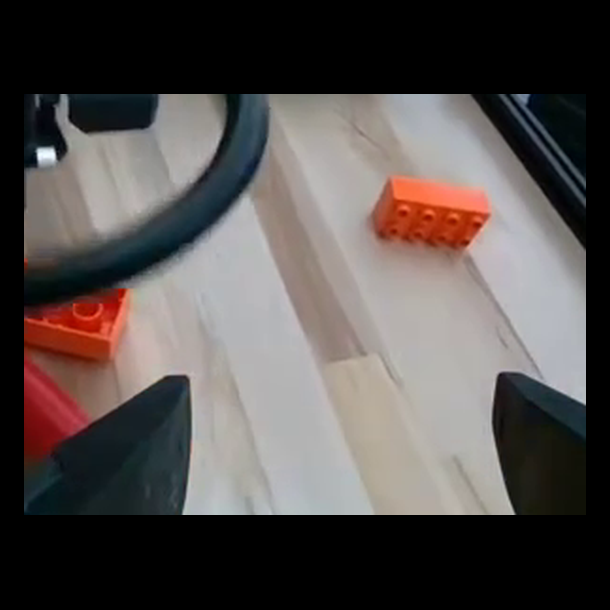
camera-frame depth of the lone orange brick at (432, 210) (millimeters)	373
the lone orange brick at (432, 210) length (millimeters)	68
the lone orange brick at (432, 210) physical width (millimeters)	40
